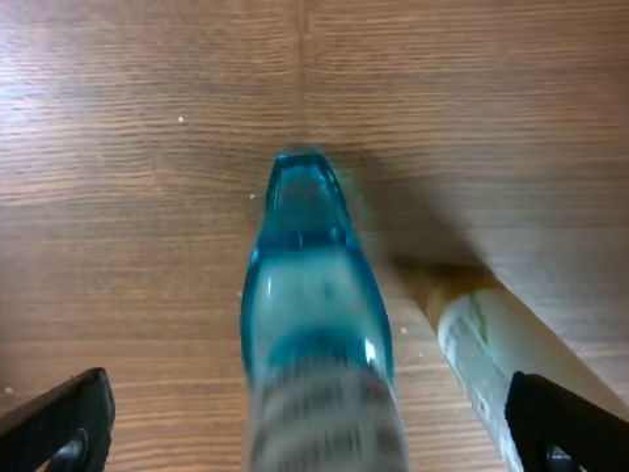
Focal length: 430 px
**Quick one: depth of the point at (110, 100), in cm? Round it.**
Looks like 21 centimetres.

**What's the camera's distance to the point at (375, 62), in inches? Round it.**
Looks like 8 inches.

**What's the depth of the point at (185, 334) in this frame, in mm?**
It's about 253 millimetres away.

